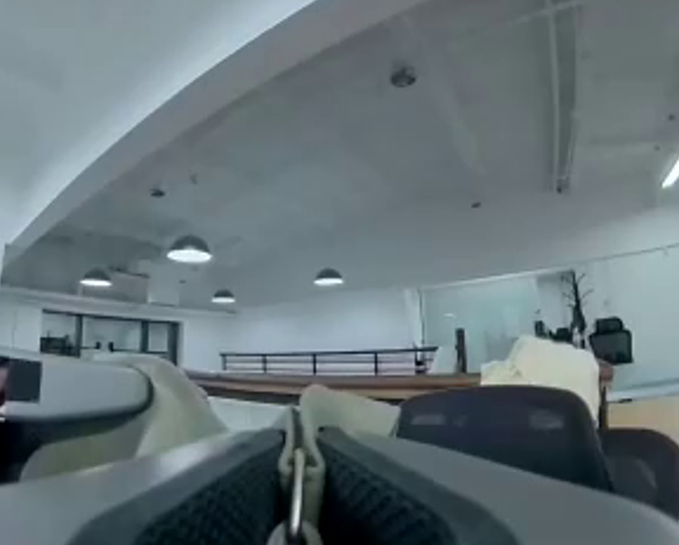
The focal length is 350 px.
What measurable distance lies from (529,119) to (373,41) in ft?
6.638

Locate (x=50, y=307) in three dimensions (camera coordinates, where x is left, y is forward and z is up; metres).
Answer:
(4.622, 4.683, -0.620)

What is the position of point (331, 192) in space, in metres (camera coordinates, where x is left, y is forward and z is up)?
(0.104, 4.776, 1.091)

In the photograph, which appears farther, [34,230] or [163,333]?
[163,333]

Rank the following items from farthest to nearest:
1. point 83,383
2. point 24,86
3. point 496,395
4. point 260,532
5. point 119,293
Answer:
point 119,293, point 24,86, point 496,395, point 83,383, point 260,532

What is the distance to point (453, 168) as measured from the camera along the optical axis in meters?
4.387

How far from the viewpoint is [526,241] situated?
5.138 metres

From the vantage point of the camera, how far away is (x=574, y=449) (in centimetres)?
36.4

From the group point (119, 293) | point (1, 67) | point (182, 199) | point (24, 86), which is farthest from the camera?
point (119, 293)

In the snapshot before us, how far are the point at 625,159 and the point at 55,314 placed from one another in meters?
8.857

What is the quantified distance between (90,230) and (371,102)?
484.9cm

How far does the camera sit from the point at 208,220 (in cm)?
514.9

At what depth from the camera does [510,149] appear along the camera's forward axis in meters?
4.018

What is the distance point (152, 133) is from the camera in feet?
5.042

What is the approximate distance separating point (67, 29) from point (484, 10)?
338.1cm

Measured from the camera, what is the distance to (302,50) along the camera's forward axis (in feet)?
3.813

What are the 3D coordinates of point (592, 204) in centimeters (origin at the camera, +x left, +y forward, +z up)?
(-382.5, 478.9, 98.4)

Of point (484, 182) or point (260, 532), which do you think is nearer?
point (260, 532)

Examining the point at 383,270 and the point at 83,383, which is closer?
the point at 83,383

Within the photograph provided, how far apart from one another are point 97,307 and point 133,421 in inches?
246.79

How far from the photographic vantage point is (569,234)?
4.835 m

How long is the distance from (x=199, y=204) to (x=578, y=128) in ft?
16.335

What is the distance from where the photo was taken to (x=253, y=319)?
597.7 centimetres
